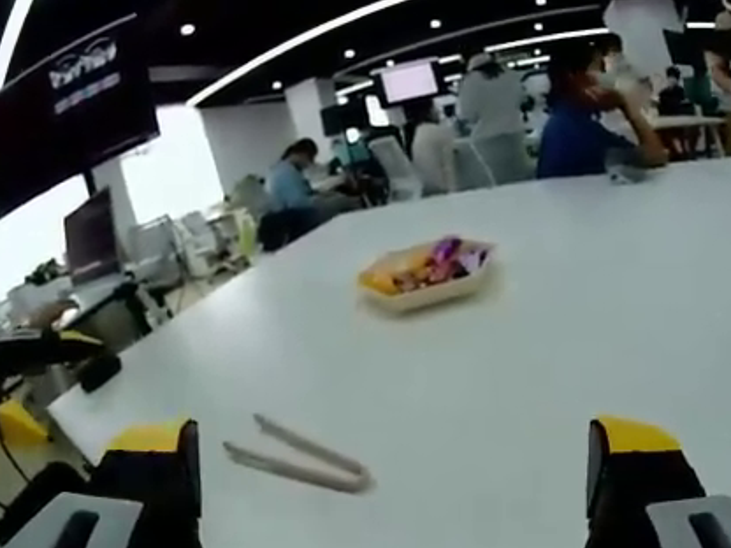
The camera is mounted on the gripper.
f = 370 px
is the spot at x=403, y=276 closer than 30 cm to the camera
No.

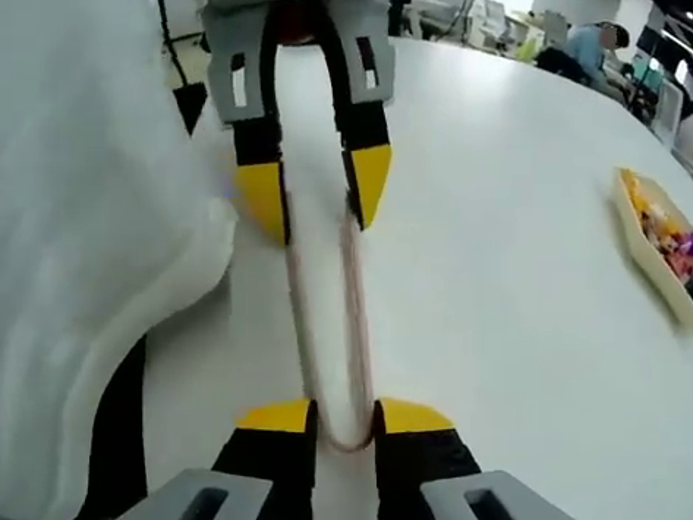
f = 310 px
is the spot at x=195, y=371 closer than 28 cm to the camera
Yes.

